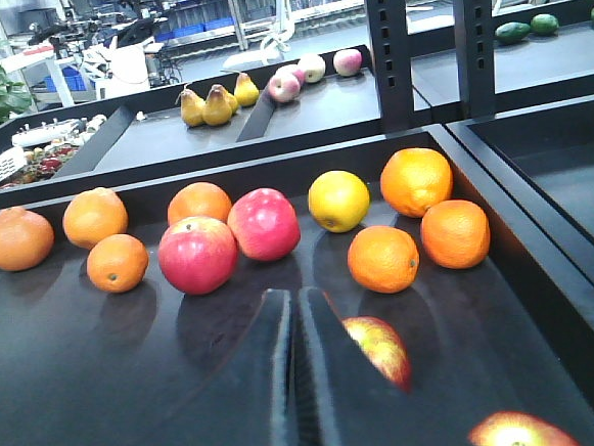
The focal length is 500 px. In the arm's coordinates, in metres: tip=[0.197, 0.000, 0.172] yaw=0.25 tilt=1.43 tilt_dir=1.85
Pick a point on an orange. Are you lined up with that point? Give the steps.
Orange: pixel (381, 255)
Going straight down, the gripper lands: below the image
Gap right in the image ≈ 0.063 m
Gap up in the image ≈ 0.338 m
Image right, in the arm's axes = (cos(yaw), sin(yaw)) = (cos(0.25), sin(0.25)) = (0.969, 0.247)
Image up, in the arm's axes = (-sin(yaw), cos(yaw)) = (-0.247, 0.969)
Move = gap right × image right + gap up × image up = 0.063 × (0.969, 0.247) + 0.338 × (-0.247, 0.969) = (-0.022, 0.343) m
Target = tip + move = (0.197, 0.000) + (-0.022, 0.343) = (0.175, 0.343) m
Distance to move = √((-0.022)² + 0.343²) = 0.344 m
Lined up (within 0.02 m)? 0.344 ≥ 0.02, so no
